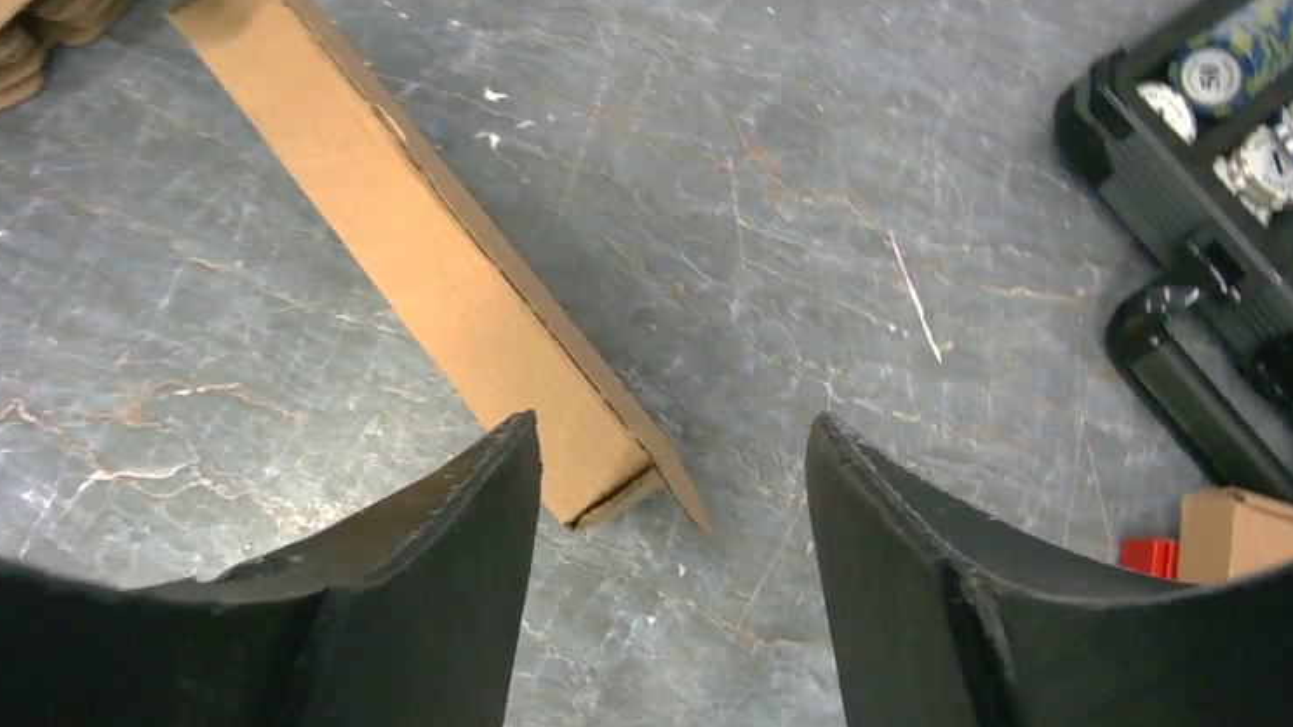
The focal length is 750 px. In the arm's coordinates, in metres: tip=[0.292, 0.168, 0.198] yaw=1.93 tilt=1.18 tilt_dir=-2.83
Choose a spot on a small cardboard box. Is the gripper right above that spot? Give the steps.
Small cardboard box: at (1250, 533)
Going straight down, the gripper lands at: (651, 464)
Gap right in the picture ≈ 0.246 m
Gap up in the picture ≈ -0.013 m
Picture right, in the arm's axes = (cos(yaw), sin(yaw)) = (cos(1.93), sin(1.93)) = (-0.352, 0.936)
Picture up, in the arm's axes = (-sin(yaw), cos(yaw)) = (-0.936, -0.352)
Move = gap right × picture right + gap up × picture up = 0.246 × (-0.352, 0.936) + (-0.013) × (-0.936, -0.352) = (-0.074, 0.235) m
New position = tip + move = (0.292, 0.168) + (-0.074, 0.235) = (0.218, 0.403) m
Distance to move = √((-0.074)² + 0.235²) = 0.246 m
Lined up (within 0.02 m)? 0.246 ≥ 0.02, so no
